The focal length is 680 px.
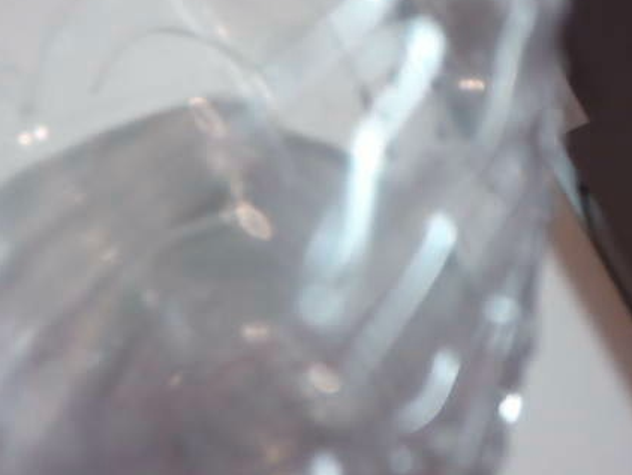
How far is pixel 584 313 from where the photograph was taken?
0.524 meters

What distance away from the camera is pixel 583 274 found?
55.9cm

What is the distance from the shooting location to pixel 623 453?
0.471 metres

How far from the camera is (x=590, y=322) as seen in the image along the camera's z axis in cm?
52.6

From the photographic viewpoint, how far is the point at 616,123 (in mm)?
544

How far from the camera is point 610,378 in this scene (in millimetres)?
510

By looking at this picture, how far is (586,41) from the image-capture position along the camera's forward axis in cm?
52.4

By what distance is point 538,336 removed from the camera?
1.422ft

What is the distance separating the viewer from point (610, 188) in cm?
57.2
